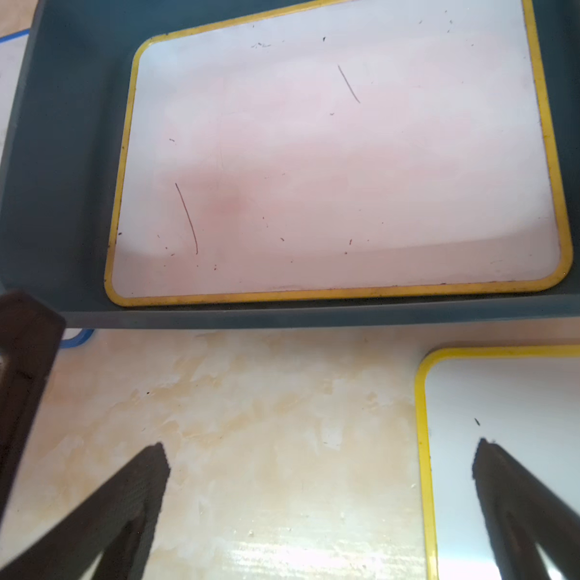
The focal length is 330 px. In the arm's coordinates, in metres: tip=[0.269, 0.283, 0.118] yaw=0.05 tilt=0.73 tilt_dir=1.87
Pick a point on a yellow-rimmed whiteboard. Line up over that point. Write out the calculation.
Yellow-rimmed whiteboard: pixel (329, 165)
Spot straight below the gripper: (354, 418)
Offset right in the image ≈ -0.013 m
Offset up in the image ≈ 0.156 m
Image right, in the arm's axes = (cos(yaw), sin(yaw)) = (cos(0.05), sin(0.05)) = (0.999, 0.050)
Image up, in the arm's axes = (-sin(yaw), cos(yaw)) = (-0.050, 0.999)
Move = offset right * image right + offset up * image up = -0.013 * (0.999, 0.050) + 0.156 * (-0.050, 0.999) = (-0.021, 0.155) m
Target = tip + move = (0.269, 0.283) + (-0.021, 0.155) = (0.248, 0.438) m
Length of the move = sqrt((-0.021)^2 + 0.155^2) = 0.156 m
Lined up already (within 0.02 m)? 0.156 >= 0.02, so no
